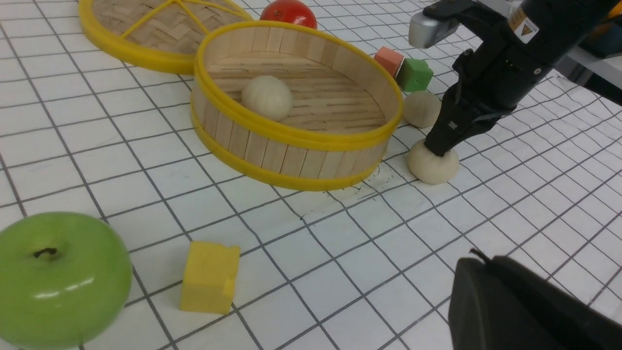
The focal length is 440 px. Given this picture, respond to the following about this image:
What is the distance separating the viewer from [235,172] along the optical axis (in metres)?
0.419

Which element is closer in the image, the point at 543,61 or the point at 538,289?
the point at 538,289

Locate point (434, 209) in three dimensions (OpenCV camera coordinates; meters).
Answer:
(0.127, 0.031, 0.458)

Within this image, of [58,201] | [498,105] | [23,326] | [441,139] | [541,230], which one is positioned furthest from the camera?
[541,230]

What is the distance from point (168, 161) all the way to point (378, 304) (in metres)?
0.226

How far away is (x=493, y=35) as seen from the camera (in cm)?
36.9

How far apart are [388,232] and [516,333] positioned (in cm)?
33.2

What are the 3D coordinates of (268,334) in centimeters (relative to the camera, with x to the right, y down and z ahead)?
(-3.1, 10.8, 30.7)

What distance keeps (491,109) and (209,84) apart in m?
0.258

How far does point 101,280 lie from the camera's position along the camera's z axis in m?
0.244

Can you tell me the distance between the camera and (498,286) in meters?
0.099

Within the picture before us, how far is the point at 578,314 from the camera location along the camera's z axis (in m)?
0.089

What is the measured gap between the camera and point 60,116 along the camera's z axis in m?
0.408

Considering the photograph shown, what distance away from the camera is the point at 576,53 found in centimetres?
120.9

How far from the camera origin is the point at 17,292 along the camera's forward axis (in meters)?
0.223

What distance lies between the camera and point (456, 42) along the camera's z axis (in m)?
0.863

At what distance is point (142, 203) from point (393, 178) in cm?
25.8

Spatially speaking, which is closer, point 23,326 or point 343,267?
point 23,326

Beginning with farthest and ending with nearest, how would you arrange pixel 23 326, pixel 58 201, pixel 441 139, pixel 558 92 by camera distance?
pixel 558 92
pixel 441 139
pixel 58 201
pixel 23 326

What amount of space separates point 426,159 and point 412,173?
25mm

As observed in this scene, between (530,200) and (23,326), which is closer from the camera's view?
(23,326)

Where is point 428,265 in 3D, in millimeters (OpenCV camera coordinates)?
(104, 77, 398)

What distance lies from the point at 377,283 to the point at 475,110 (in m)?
0.180
